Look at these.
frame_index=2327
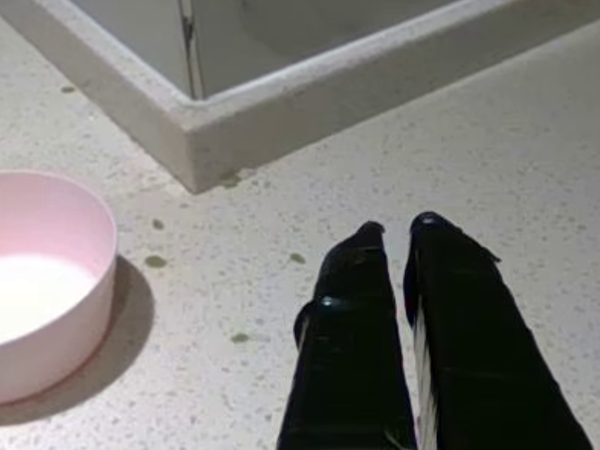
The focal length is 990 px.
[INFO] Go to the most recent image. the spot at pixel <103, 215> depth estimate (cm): 44.8
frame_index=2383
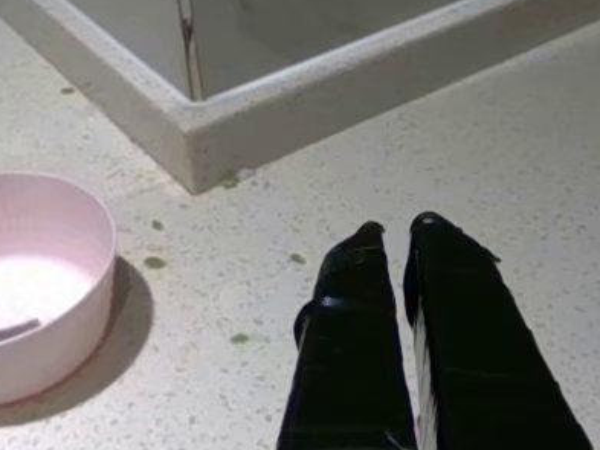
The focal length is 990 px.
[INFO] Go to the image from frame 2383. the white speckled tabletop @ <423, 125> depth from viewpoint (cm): 57.0
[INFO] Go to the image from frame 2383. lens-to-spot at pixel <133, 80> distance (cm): 54.6
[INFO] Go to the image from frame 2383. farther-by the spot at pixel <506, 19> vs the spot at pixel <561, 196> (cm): 9.5
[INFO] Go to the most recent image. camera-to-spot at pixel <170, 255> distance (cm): 49.2
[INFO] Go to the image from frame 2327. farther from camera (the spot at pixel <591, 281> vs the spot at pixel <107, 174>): spot at pixel <107, 174>
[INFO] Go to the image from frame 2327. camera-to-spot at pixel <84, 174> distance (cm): 54.6
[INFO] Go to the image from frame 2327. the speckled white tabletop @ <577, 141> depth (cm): 55.3
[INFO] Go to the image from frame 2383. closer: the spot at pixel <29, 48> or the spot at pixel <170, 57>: spot at pixel <170, 57>
